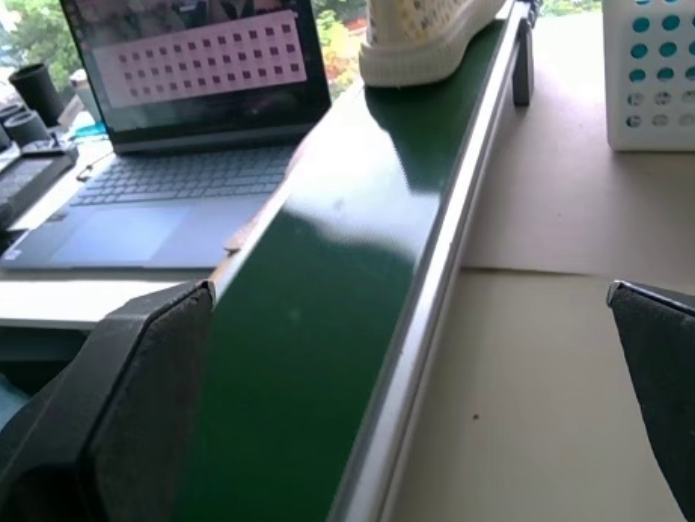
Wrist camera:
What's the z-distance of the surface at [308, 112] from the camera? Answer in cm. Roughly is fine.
Estimated at 63 centimeters.

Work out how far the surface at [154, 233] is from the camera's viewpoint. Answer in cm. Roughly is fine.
Somewhere near 56 centimeters.

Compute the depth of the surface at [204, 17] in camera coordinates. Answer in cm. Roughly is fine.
Roughly 62 centimeters from the viewpoint.

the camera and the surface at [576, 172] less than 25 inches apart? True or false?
True

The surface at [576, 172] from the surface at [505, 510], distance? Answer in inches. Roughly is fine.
I'd say 9 inches.

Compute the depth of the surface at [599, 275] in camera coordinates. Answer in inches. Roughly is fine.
About 11 inches.

